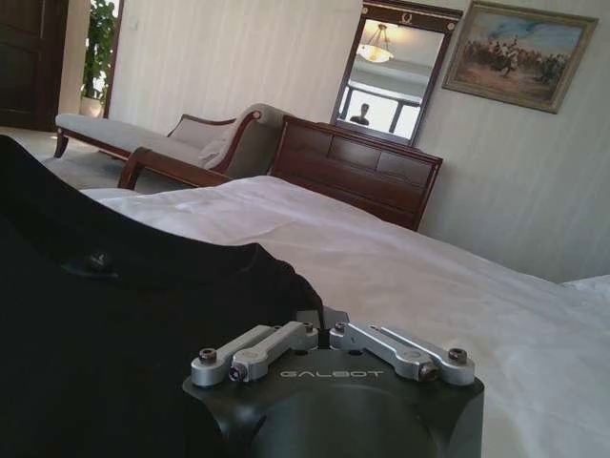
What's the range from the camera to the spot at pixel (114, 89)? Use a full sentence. The distance from the camera to the spot at pixel (114, 89) is 375.3 cm.
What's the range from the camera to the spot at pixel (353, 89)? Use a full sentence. The distance from the camera to the spot at pixel (353, 89) is 296.7 cm.
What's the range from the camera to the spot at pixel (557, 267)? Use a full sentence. The distance from the camera to the spot at pixel (557, 267) is 273.0 cm.
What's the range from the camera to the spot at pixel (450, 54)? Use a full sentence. The distance from the camera to the spot at pixel (450, 54) is 272.5 cm.
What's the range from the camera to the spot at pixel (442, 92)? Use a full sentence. The distance from the camera to the spot at pixel (442, 92) is 279.3 cm.
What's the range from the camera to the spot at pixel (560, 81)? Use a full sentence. The distance from the camera to the spot at pixel (560, 81) is 253.6 cm.
